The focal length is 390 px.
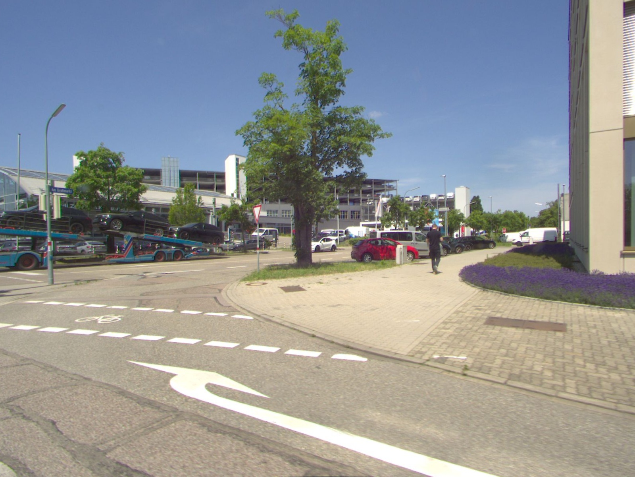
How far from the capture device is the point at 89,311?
8966mm

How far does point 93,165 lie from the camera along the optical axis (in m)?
29.5

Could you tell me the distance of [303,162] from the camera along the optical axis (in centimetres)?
1594

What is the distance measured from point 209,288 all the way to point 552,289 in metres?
9.92

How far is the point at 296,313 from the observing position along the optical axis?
28.4 ft

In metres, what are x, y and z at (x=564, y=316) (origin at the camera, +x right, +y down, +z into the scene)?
(4.61, 1.40, 7.15)

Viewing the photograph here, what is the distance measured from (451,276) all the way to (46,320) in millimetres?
11606

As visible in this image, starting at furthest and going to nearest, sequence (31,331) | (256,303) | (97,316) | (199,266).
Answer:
1. (199,266)
2. (256,303)
3. (97,316)
4. (31,331)

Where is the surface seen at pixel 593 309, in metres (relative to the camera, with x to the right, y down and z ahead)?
(5.49, 1.36, 7.62)

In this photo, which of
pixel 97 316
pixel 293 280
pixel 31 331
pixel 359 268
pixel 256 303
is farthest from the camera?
pixel 359 268

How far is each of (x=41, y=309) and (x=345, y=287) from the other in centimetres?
781

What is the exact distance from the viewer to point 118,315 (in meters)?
8.50

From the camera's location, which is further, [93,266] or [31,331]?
[93,266]

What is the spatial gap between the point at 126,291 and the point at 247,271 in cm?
779

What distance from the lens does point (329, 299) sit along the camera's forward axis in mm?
10079

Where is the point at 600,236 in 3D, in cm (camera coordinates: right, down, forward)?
(794, -5, 1077)

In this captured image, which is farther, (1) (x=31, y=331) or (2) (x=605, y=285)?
(2) (x=605, y=285)

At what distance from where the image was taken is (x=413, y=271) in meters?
16.2

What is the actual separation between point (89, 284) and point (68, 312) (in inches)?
246

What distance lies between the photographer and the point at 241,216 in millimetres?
37301

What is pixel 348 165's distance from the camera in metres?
21.1

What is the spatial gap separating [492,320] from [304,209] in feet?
41.4

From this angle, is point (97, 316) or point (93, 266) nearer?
point (97, 316)
